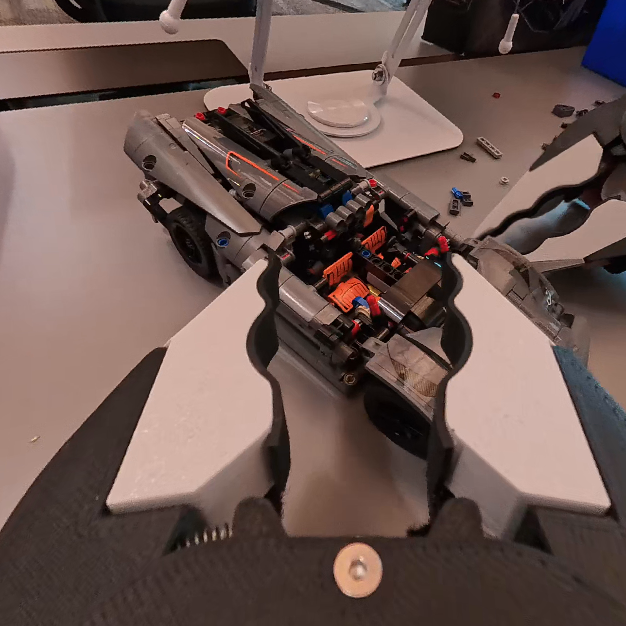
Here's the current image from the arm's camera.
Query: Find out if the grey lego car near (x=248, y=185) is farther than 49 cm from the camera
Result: Nope.
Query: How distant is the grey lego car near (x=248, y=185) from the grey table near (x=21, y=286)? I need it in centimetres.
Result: ~14.9 cm.
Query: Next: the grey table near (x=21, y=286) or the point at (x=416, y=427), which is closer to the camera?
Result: The point at (x=416, y=427).
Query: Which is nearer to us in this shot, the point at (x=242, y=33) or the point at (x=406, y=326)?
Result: The point at (x=406, y=326).
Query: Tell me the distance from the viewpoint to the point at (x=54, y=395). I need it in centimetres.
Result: ~21.5 cm.
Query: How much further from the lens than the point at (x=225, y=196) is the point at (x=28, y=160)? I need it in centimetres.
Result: ~10.3 cm.
